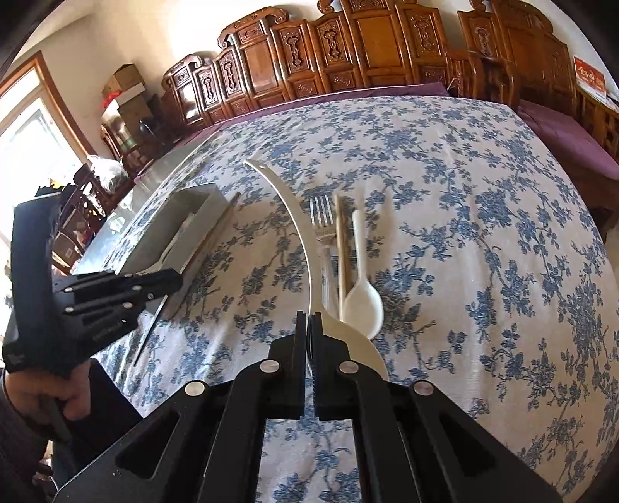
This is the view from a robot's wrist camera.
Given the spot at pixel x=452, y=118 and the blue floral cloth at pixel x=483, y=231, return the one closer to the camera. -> the blue floral cloth at pixel x=483, y=231
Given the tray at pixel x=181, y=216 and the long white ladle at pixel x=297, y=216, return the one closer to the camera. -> the long white ladle
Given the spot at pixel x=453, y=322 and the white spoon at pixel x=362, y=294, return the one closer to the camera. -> the spot at pixel x=453, y=322
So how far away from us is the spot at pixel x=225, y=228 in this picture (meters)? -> approx. 0.340 meters
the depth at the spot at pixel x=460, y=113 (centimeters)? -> approx. 36.9 centimeters
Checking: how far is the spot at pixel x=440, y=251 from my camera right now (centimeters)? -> approx. 20.8 centimeters
